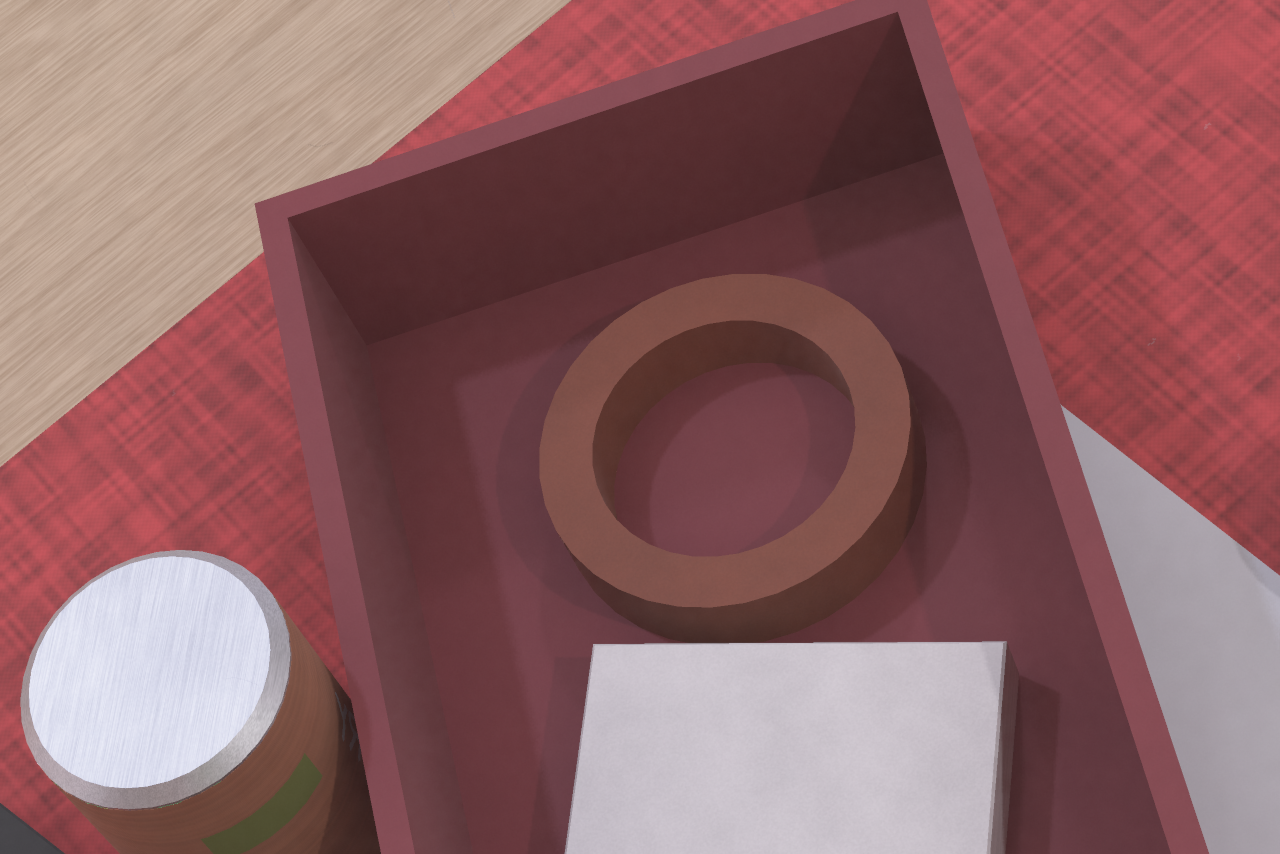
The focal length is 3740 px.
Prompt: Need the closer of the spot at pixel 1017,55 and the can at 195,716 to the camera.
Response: The can at 195,716 sits closer.

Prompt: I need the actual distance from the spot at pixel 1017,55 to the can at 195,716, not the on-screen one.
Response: approx 33.9 cm

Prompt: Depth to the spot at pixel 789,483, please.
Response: 106.6 cm.

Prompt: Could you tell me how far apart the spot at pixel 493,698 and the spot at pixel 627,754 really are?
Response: The distance is about 5.9 cm.

